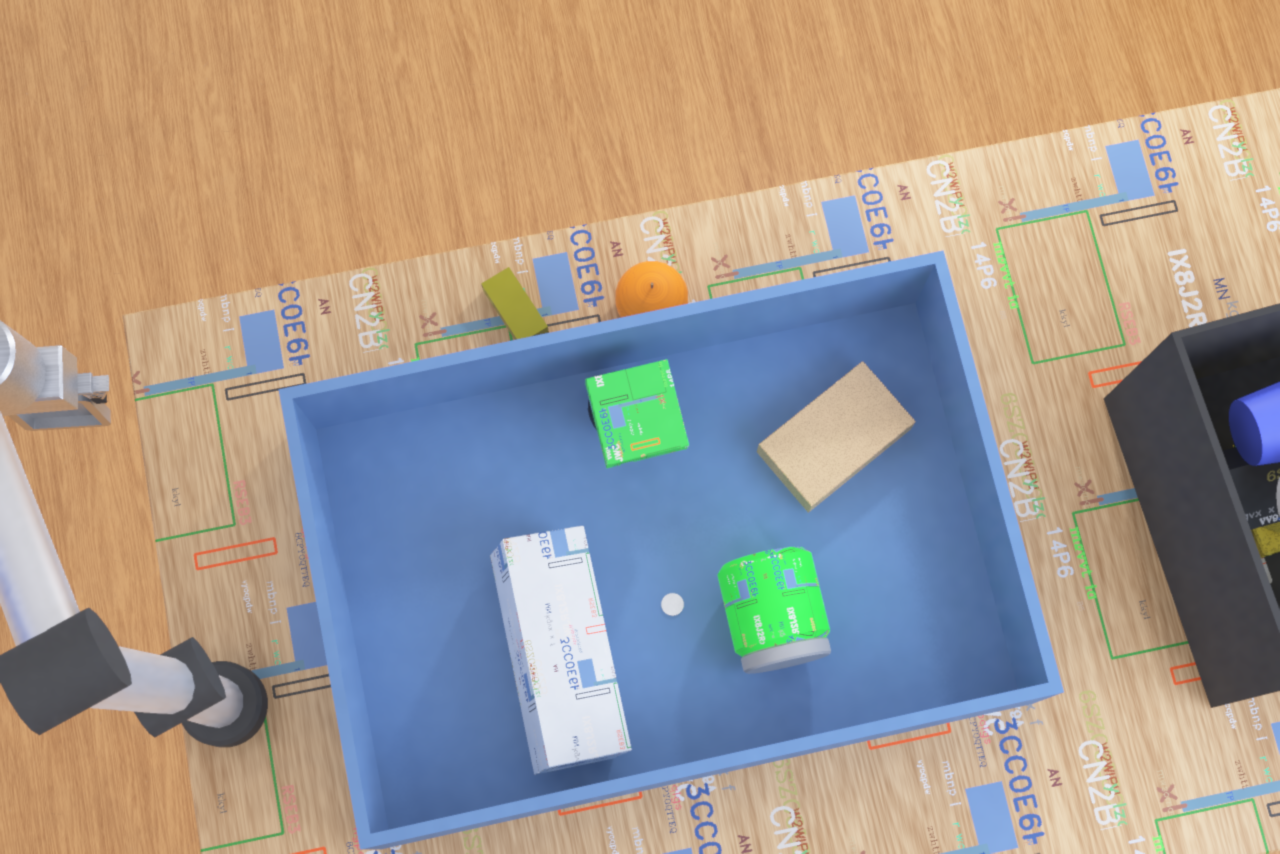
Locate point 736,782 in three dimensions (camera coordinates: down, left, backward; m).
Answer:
(0.318, -0.086, -1.590)

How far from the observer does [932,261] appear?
5.177 ft

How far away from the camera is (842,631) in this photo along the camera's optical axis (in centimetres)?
161.8

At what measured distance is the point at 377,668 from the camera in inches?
63.39

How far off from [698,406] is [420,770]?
0.420 metres

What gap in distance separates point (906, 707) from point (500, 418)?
45.8cm

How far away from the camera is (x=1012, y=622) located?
157.4 centimetres

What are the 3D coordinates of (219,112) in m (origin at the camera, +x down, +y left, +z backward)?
(-0.458, 0.612, -2.584)

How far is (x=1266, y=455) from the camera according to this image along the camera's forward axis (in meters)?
1.461

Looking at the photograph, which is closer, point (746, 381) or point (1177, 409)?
point (1177, 409)

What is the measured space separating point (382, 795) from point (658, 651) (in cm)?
27.8

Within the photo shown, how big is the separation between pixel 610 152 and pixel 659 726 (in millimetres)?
1180

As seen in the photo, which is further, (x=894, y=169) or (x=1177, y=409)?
(x=894, y=169)

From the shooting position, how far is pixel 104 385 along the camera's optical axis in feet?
4.885

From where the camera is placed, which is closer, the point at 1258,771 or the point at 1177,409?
the point at 1177,409

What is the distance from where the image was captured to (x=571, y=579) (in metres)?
1.559

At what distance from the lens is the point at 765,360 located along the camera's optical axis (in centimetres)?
167.8
